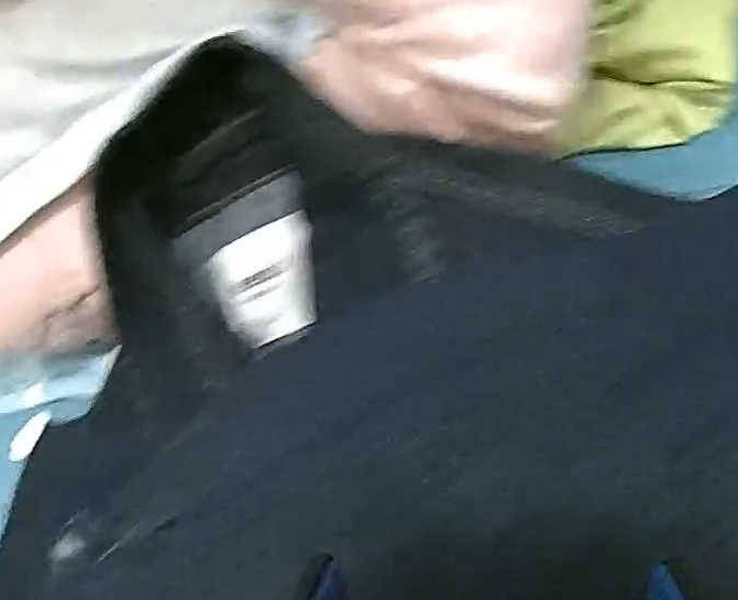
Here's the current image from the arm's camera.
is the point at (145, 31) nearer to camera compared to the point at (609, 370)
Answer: No.
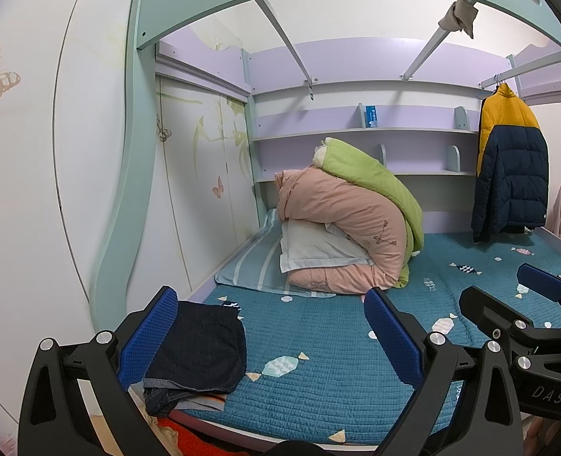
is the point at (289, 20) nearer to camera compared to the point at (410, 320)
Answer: No.
